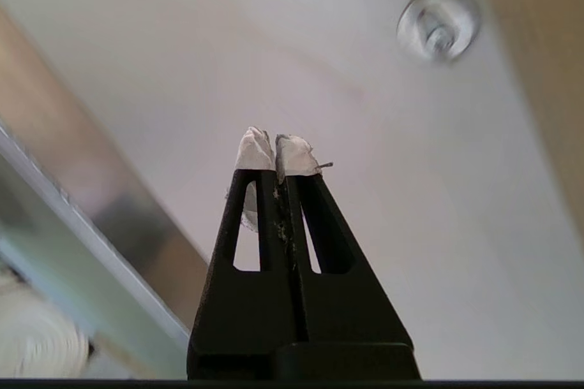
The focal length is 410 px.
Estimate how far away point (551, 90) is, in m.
0.306
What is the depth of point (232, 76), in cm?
39.0
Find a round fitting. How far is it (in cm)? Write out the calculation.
Pixel: (437, 25)
Edge pixels: (407, 5), (473, 41)
Apparent size = sqrt((473 - 407)^2 + (41 - 5)^2) = 75 px
Actual size ≈ 5.7 cm
Distance from the camera = focal length * actual size / apparent size = 410 * 5.7 / 75 = 31.2 cm
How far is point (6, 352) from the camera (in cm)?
60.9
